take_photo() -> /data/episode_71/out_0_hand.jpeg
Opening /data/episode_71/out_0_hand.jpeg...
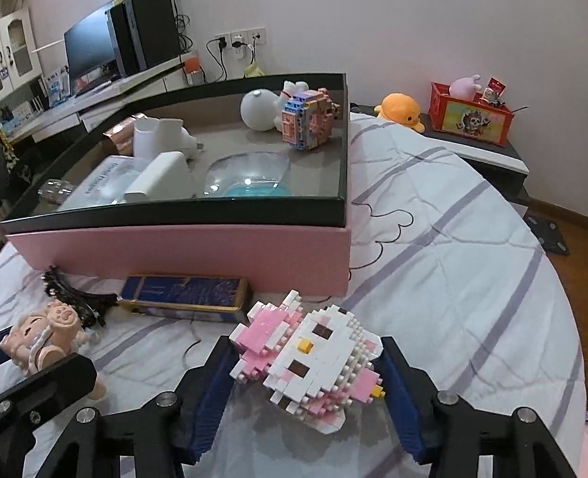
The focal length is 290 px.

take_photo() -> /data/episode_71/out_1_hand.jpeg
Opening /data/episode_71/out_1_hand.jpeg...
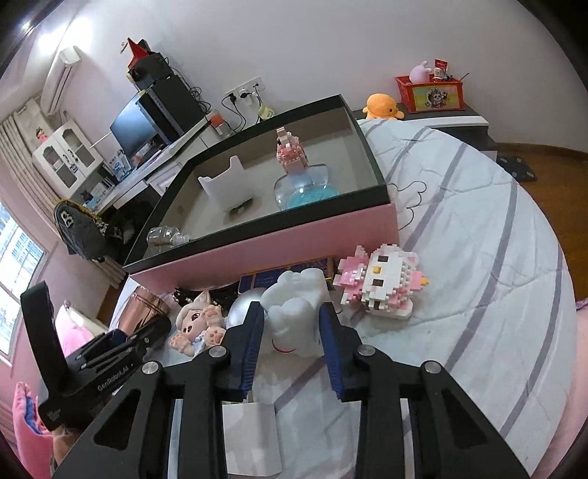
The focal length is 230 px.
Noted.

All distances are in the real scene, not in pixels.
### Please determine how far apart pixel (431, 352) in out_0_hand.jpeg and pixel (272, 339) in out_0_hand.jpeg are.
around 7.5 centimeters

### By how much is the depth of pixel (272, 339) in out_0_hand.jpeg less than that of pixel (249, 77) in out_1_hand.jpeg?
91.8 centimeters

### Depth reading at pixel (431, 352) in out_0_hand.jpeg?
around 11.5 centimeters

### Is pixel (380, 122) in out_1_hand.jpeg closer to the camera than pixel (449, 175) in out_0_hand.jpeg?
no

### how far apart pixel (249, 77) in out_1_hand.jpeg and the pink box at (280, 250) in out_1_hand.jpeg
around 134.3 centimeters

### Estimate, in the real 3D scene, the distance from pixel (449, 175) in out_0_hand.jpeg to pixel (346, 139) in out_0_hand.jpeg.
around 11.9 centimeters

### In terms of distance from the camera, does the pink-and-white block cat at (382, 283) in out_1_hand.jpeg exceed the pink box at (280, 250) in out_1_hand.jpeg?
no

